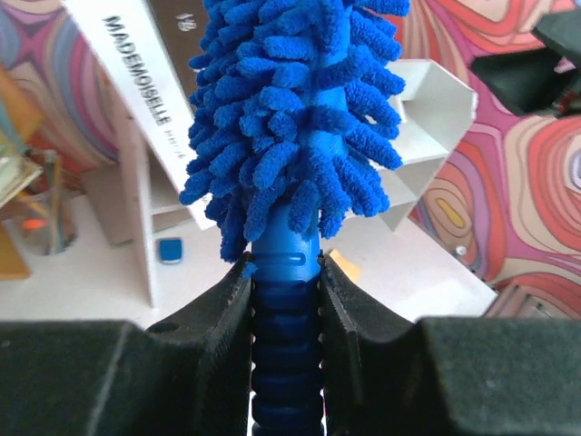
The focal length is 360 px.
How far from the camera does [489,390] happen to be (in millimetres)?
31

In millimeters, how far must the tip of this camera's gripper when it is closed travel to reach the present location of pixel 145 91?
195

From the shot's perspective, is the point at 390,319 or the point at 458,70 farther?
the point at 458,70

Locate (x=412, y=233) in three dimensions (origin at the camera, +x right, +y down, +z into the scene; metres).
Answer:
(0.303, 0.040, 0.885)

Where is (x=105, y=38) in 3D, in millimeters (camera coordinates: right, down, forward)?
(-120, -116, 228)

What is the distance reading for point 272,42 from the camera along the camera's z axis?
0.357 ft

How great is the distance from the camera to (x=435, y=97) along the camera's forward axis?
69.4 centimetres

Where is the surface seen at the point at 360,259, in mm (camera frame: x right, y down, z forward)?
(155, 92, 790)

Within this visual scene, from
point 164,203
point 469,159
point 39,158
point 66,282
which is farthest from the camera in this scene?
point 469,159

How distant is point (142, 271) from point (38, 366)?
66.7 centimetres

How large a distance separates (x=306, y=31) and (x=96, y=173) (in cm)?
77.1

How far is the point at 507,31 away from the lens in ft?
2.178

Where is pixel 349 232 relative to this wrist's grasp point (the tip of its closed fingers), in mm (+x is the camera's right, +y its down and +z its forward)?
(140, 18, 687)

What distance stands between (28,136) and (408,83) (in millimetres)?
630

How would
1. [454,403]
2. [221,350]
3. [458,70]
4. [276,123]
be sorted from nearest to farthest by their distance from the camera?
[454,403] < [221,350] < [276,123] < [458,70]

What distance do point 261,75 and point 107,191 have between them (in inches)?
28.56

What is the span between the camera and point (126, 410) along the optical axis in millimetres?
34

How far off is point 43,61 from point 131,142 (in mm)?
374

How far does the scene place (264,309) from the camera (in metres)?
0.116

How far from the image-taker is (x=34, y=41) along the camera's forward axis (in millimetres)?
564

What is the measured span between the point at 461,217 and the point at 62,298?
0.869 metres

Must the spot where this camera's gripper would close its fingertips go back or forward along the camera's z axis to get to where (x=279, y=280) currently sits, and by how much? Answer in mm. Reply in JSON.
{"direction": "back", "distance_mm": 33}

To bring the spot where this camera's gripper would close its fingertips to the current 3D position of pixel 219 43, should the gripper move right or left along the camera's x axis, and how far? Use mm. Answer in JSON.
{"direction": "left", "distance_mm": 25}

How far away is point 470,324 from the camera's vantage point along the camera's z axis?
0.035 m

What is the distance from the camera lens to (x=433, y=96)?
69.8 centimetres

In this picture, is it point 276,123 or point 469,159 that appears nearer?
point 276,123
